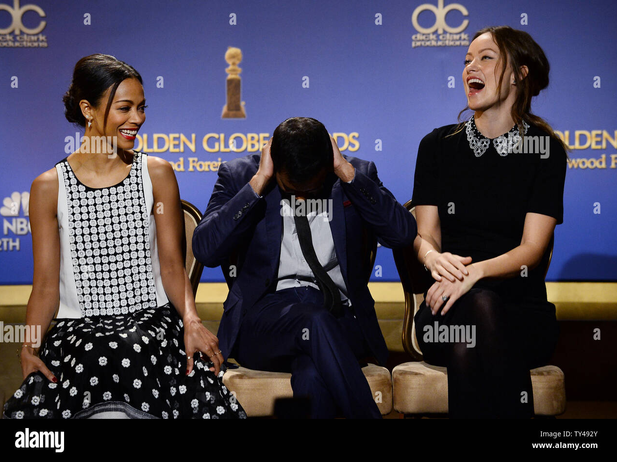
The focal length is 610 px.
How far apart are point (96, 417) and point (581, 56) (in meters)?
3.11

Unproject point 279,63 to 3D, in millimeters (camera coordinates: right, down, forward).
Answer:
(-167, -961, 3511)

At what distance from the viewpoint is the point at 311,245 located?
223cm

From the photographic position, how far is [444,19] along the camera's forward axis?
3.45 m

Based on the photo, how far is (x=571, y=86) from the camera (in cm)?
345

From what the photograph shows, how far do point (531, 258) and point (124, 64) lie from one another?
160cm

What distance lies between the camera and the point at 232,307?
7.54 ft

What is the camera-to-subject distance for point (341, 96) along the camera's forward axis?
350 centimetres

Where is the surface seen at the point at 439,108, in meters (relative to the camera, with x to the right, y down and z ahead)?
(0.75, -0.70, 3.49)

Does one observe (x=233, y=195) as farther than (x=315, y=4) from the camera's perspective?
No

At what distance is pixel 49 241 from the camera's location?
2054 millimetres

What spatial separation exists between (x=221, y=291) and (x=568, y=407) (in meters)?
2.01

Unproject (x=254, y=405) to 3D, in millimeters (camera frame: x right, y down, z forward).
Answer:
(-188, 602, 2113)

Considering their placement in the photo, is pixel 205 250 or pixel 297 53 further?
pixel 297 53

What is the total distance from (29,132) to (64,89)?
1.05 feet

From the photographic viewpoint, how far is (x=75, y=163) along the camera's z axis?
2149 millimetres

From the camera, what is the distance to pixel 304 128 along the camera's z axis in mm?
2045

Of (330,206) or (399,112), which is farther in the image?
(399,112)

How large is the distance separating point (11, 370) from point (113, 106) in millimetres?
2125

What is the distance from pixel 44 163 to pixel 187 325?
1.97 metres

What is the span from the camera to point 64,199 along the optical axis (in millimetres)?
2079
